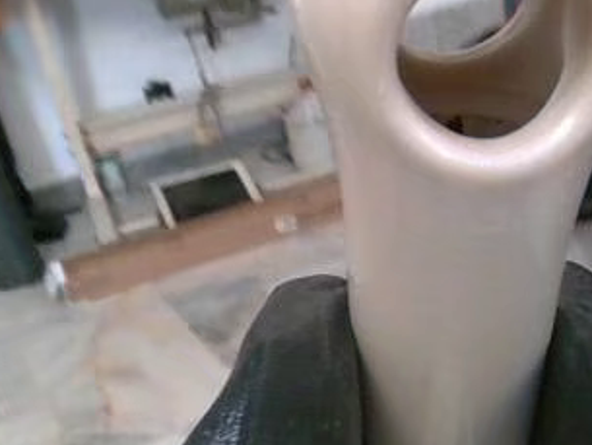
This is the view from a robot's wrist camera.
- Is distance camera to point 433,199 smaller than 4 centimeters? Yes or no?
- no
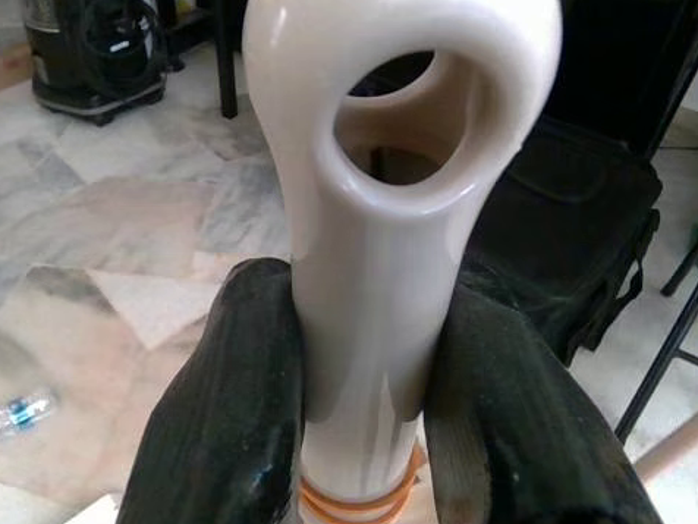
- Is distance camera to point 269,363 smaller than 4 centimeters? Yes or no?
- no
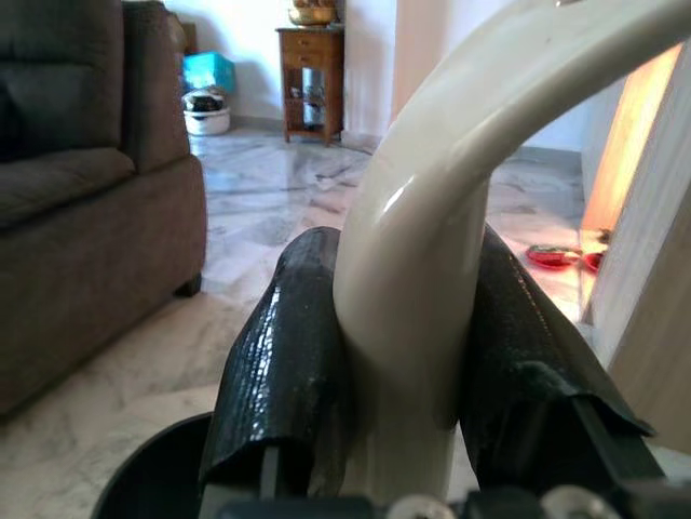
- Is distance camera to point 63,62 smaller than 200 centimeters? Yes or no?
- yes
